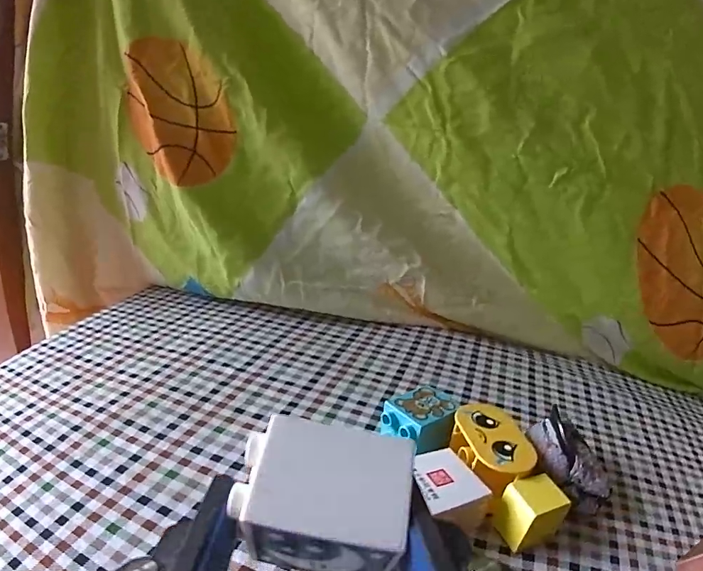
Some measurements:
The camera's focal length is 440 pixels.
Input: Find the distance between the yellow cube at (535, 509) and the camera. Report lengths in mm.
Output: 176 millimeters
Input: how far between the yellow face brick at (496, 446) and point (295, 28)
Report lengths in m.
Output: 0.384 meters
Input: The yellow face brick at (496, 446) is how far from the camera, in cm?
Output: 21.3 centimeters
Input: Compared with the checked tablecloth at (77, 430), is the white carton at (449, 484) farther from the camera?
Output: no
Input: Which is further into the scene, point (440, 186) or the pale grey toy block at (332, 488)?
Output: point (440, 186)
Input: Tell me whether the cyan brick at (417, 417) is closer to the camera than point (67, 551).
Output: no
